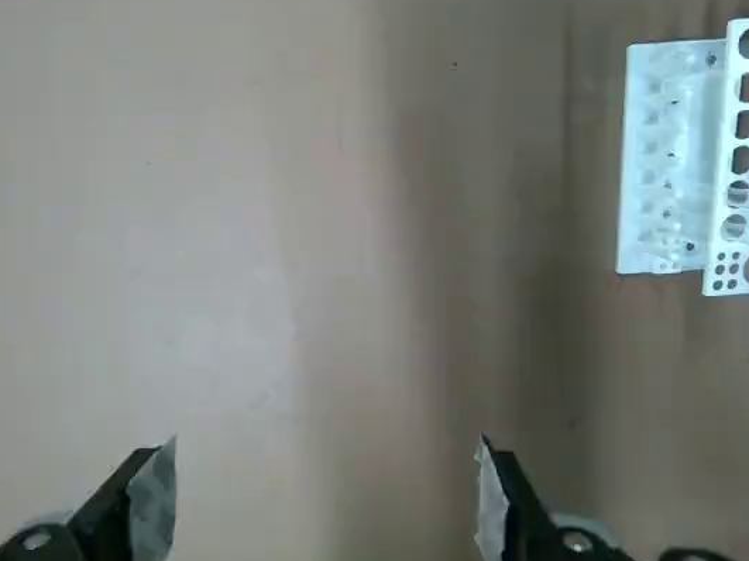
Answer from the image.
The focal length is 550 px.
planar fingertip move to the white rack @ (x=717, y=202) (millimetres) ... 306 right and 78 up
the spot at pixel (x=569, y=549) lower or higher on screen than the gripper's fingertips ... lower
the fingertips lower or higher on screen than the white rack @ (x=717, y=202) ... lower
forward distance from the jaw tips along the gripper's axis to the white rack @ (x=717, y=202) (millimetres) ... 320
